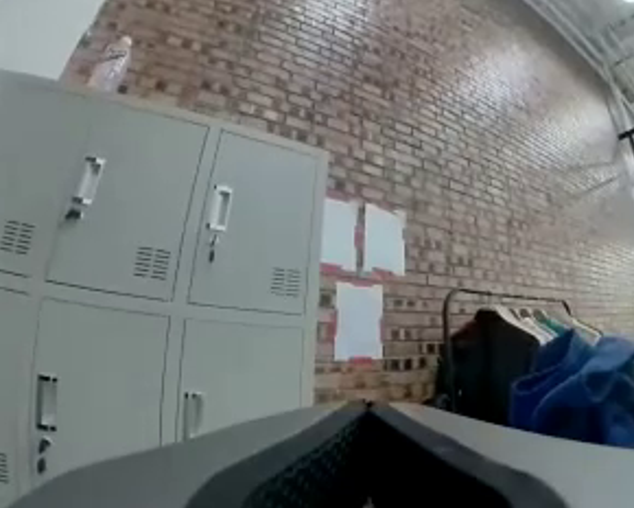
Q: At what distance from the camera does the surface at x=208, y=58 appear, in m? A rough figure will do. Use a full sentence.
A: The surface at x=208, y=58 appears at a camera distance of 1.3 m.
Q: Hey, which is nearer the camera, the surface at x=552, y=156 or the surface at x=359, y=349? Use a full sentence.
A: Comparing how far the surface at x=552, y=156 and the surface at x=359, y=349 are from the camera, the nearer is the surface at x=359, y=349.
Q: Give me the depth of the surface at x=331, y=49. In m, please. A rough figure will do. Use a full sentence.
A: The distance from the camera to the surface at x=331, y=49 comes out to 1.5 m.
